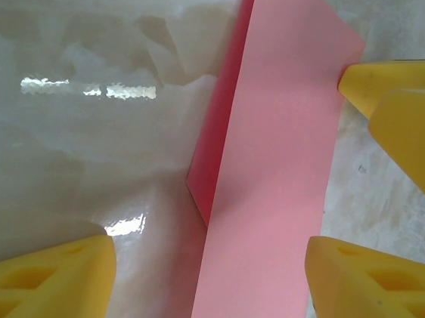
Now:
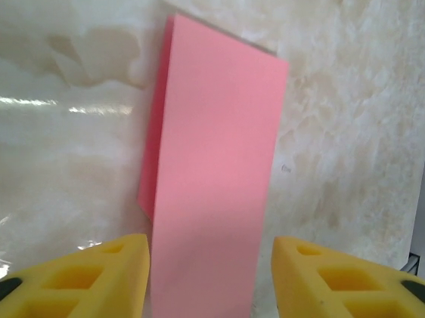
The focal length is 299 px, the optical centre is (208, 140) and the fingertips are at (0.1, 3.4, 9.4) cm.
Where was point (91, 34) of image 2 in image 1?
[188, 15]
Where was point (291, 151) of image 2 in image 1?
[368, 149]
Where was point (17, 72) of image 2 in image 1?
[105, 68]
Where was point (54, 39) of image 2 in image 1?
[147, 22]
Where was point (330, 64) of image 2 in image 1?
[412, 47]
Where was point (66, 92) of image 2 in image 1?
[159, 92]
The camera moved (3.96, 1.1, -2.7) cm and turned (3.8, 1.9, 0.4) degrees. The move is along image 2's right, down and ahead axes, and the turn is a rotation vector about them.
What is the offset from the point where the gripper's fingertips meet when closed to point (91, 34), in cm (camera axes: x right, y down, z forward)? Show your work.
In image 1: (188, 15)
Lens distortion: small
With the camera's turn undone = (188, 15) rotated by (-3.8, -1.9, -0.4) degrees = (178, 38)
Disparity in x = 178 − 91 = 87 px
Pixels from centre = 178 − 208 = -30 px
Depth = (focal length × move right − pixels from centre × move ahead) / disparity = (299 × 3.96 − (-30) × (-2.7)) / 87 = (1184.04 − 81) / 87 = 1103.04 / 87 = 12.7 cm
Right of the camera = (x − centre x) × depth / focal length = (91 − 208) × 12.7 / 299 = -5.0 cm
Down from the camera = (y − centre y) × depth / focal length = (34 − 140) × 12.7 / 299 = -4.5 cm
Offset = (right, down, depth) − fingertips = (-5.0, -4.5, 12.7) − (0.1, 3.4, 9.4) = (-5.1, -7.9, 3.3) cm
Would the fingertips close on that exact spot? no
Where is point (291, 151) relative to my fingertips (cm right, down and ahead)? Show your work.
In image 1: (368, 149)
Lens distortion: small
With the camera's turn undone = (368, 149) rotated by (-3.8, -1.9, -0.4) degrees = (356, 168)
Disparity in x = 356 − 291 = 65 px
Pixels from centre = 356 − 208 = 148 px
Depth = (focal length × move right − pixels from centre × move ahead) / disparity = (299 × 3.96 − 148 × (-2.7)) / 65 = (1184.04 − (-399.6)) / 65 = 1583.64 / 65 = 24.4 cm
Right of the camera = (x − centre x) × depth / focal length = (291 − 208) × 24.4 / 299 = 6.8 cm
Down from the camera = (y − centre y) × depth / focal length = (151 − 140) × 24.4 / 299 = 0.9 cm
Offset = (right, down, depth) − fingertips = (6.8, 0.9, 24.4) − (0.1, 3.4, 9.4) = (6.7, -2.5, 15.0) cm
Would the fingertips close on that exact spot? no
